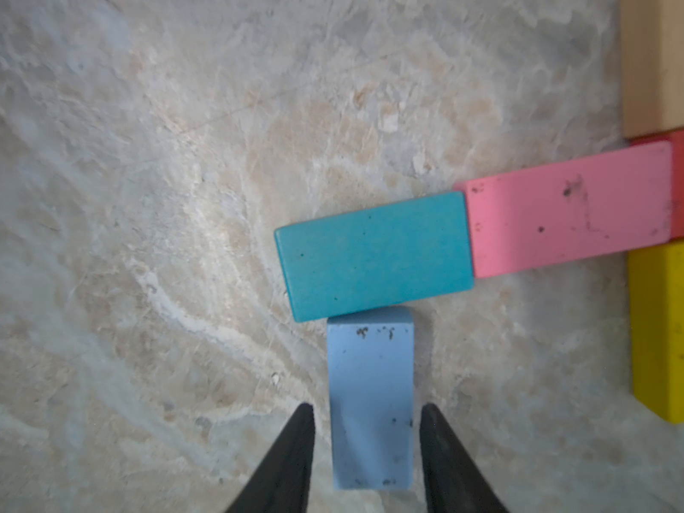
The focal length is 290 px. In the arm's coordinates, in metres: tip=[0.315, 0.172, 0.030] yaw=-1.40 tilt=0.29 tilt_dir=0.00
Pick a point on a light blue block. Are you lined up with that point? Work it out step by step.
Light blue block: pixel (370, 399)
Where the gripper would land: (371, 411)
Error right in the picture ≈ 0.000 m
Error up in the picture ≈ 0.004 m
Picture right, in the arm's axes = (cos(yaw), sin(yaw)) = (cos(-1.40), sin(-1.40)) = (0.170, -0.985)
Picture up, in the arm's axes = (-sin(yaw), cos(yaw)) = (0.985, 0.170)
Move = error right × picture right + error up × picture up = 0.000 × (0.170, -0.985) + 0.004 × (0.985, 0.170) = (0.004, 0.001) m
New position = tip + move = (0.315, 0.172) + (0.004, 0.001) = (0.319, 0.173) m
Length of the move = √(0.004² + 0.001²) = 0.004 m
Lined up (within 0.02 m)? 0.004 < 0.02, so yes
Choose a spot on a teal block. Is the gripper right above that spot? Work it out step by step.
Teal block: pixel (372, 256)
Where the gripper would land: (371, 411)
Error right in the picture ≈ 0.000 m
Error up in the picture ≈ 0.051 m
Picture right, in the arm's axes = (cos(yaw), sin(yaw)) = (cos(-1.40), sin(-1.40)) = (0.170, -0.985)
Picture up, in the arm's axes = (-sin(yaw), cos(yaw)) = (0.985, 0.170)
Move = error right × picture right + error up × picture up = 0.000 × (0.170, -0.985) + 0.051 × (0.985, 0.170) = (0.050, 0.009) m
New position = tip + move = (0.315, 0.172) + (0.050, 0.009) = (0.365, 0.181) m
Length of the move = √(0.050² + 0.009²) = 0.051 m
Lined up (within 0.02 m)? 0.051 ≥ 0.02, so no
